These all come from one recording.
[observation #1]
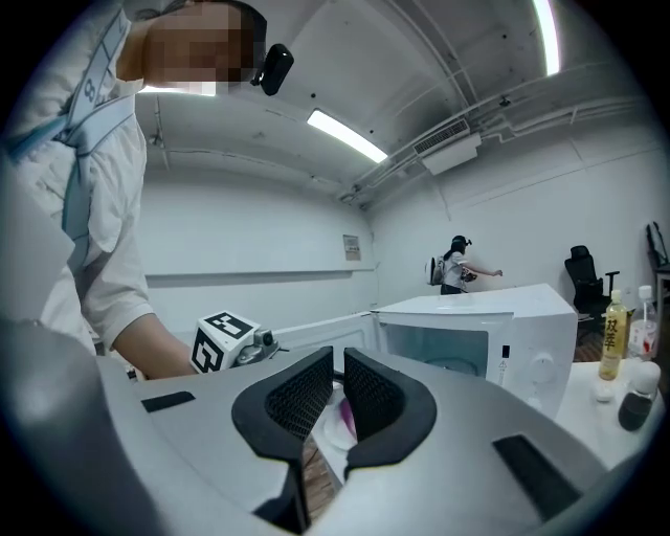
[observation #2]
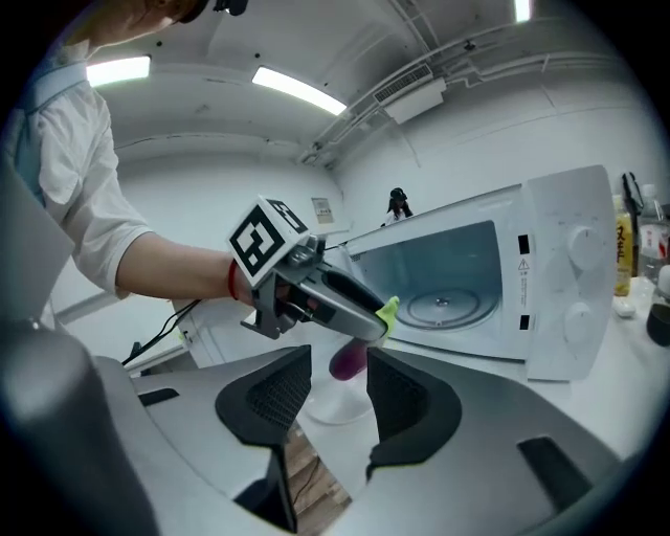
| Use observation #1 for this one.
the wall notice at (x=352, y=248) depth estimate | 3.27 m |
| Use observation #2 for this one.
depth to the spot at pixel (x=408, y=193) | 2.52 m |
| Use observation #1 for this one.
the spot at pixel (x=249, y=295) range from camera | 2.09 m |
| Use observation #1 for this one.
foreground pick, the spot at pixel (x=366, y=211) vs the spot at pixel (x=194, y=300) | the spot at pixel (x=194, y=300) |
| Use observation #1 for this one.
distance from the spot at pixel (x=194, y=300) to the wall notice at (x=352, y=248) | 2.87 m |
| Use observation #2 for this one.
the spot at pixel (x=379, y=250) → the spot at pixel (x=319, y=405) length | 0.41 m |
